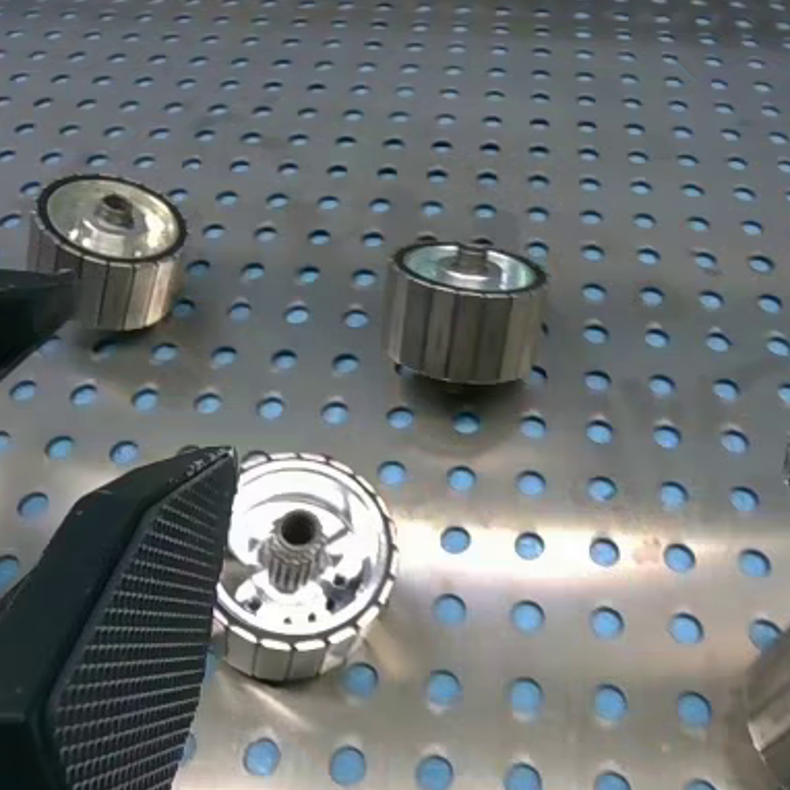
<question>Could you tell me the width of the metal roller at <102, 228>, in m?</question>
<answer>0.035 meters</answer>
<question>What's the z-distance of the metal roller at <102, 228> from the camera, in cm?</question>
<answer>20.4 centimeters</answer>
